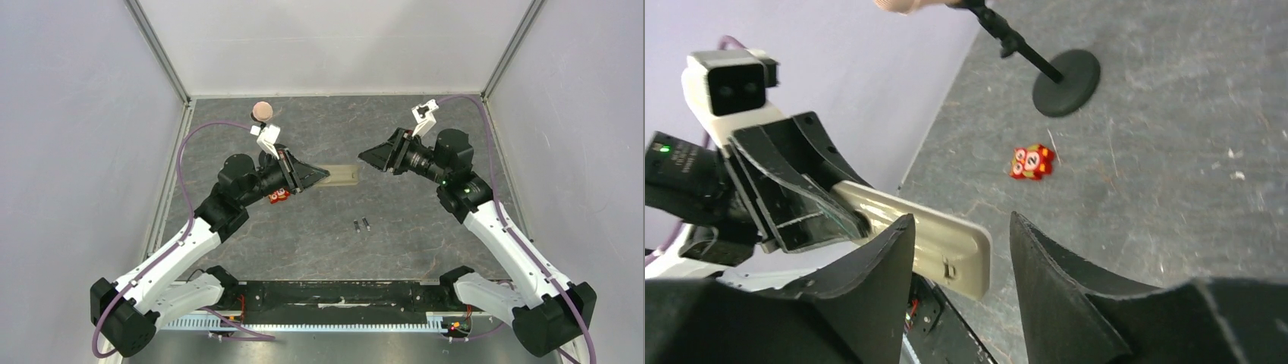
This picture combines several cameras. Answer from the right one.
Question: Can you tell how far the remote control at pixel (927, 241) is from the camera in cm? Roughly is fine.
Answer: 19 cm.

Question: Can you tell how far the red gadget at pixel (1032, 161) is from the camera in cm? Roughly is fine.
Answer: 50 cm.

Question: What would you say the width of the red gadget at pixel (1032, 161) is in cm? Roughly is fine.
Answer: 7 cm.

